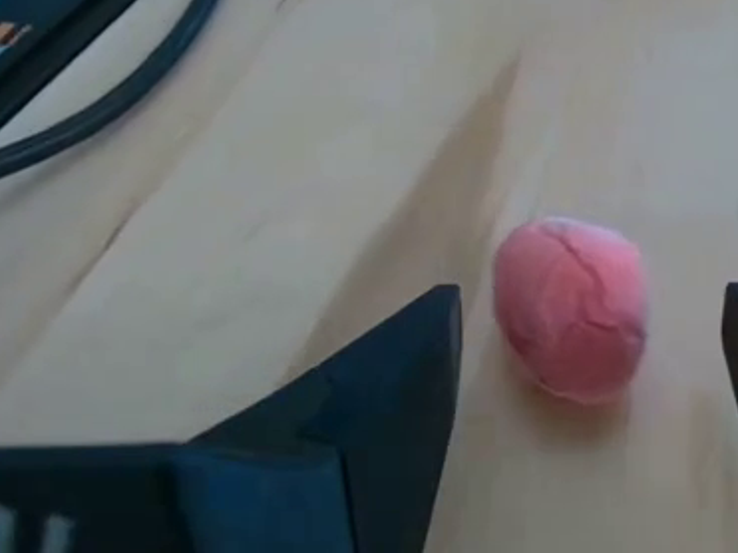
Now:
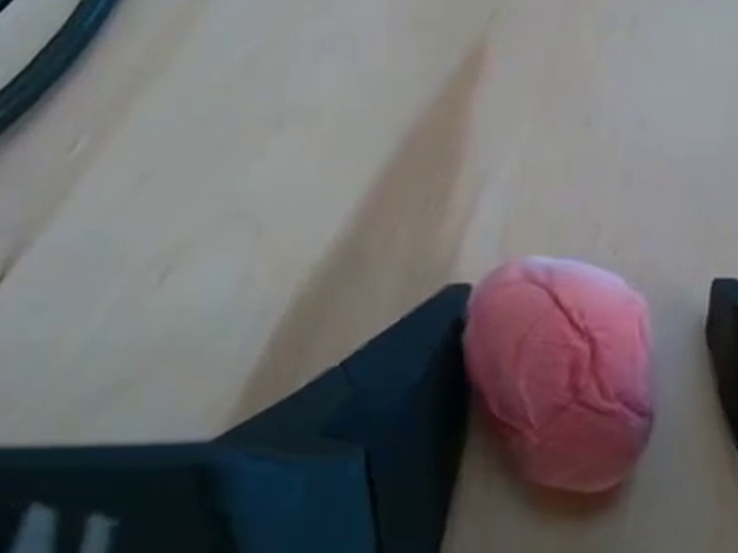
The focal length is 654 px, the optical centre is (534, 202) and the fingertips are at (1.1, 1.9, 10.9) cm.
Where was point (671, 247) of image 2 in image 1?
[675, 229]
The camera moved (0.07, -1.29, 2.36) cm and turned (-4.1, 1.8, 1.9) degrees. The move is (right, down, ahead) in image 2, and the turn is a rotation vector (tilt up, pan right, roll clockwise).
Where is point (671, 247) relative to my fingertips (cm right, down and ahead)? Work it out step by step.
Same point in image 1: (675, 229)
Lens distortion: small
Corrected for the turn = (675, 229) rotated by (4.1, -1.8, -1.9) degrees = (654, 178)
Shift in y = 178 - 247 = -69 px
Pixels from centre = 178 - 202 = -24 px
Depth = (focal length * move down - pixels from centre * move ahead) / shift = (654 * (-1.29) - (-24) * 2.36) / (-69) = (-843.66 - (-56.64)) / (-69) = -787.02 / (-69) = 11.4 cm
Right of the camera = (x - centre x) * depth / focal length = (671 - 534) * 11.4 / 654 = 2.4 cm
Down from the camera = (y - centre y) * depth / focal length = (247 - 202) * 11.4 / 654 = 0.8 cm
Offset = (right, down, depth) - fingertips = (2.4, 0.8, 11.4) - (1.1, 1.9, 10.9) = (1.3, -1.1, 0.5) cm
Would the fingertips close on that exact spot? maybe
